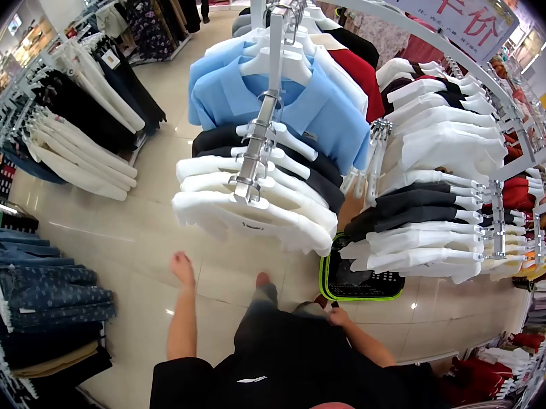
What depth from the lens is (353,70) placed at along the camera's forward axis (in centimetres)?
39.6

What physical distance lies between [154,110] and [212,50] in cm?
151.0

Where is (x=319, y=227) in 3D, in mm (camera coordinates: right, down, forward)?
(101, 51, 454)

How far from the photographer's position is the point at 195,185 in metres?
0.474

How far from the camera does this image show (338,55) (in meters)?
0.377

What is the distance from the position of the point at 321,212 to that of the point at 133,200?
1717mm

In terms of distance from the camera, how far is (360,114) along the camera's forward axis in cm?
36.2

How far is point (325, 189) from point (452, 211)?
39.6 cm

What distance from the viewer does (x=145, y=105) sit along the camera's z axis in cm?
138.0

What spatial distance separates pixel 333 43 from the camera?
359 mm

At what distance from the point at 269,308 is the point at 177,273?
344mm

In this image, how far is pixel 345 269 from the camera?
137.8 centimetres

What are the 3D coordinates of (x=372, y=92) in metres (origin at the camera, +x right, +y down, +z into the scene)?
(0.259, -0.293, 0.451)

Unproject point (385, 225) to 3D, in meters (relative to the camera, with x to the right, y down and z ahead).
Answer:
(0.330, 0.059, 0.558)

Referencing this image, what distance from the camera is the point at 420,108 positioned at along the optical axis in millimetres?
476

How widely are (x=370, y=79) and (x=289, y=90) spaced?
220 mm

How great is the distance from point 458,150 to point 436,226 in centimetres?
21.8

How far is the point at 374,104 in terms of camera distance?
1.610ft
